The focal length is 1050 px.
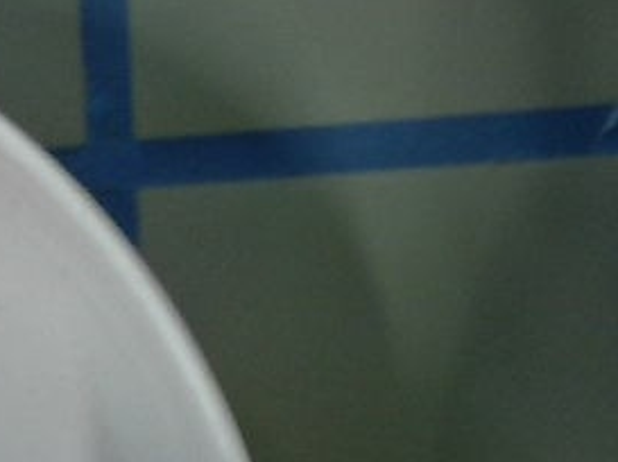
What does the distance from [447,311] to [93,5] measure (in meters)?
0.092

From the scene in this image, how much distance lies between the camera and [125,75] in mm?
206

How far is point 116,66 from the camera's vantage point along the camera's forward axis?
0.675ft

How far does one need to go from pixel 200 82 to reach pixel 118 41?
1.8 cm

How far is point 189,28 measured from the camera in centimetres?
20.5

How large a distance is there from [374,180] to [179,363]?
6.7cm

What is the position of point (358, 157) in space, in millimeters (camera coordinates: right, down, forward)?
(9, -14, 206)

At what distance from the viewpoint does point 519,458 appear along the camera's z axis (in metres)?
0.209

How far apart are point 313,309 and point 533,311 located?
42mm

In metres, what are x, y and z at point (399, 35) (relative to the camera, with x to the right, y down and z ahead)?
(0.017, -0.037, 0.206)

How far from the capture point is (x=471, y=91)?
0.207 metres

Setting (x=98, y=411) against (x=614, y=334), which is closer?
(x=98, y=411)

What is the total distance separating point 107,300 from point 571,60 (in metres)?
0.101

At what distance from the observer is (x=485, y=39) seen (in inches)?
8.13

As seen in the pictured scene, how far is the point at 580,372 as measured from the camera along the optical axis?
0.686 ft

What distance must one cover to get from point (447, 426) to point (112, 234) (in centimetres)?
8.2

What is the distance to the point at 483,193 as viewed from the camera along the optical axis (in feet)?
0.679

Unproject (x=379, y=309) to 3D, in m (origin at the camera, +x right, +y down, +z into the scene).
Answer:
(0.014, 0.015, 0.207)

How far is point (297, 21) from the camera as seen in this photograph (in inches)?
8.08

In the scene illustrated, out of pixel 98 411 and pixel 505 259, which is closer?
pixel 98 411
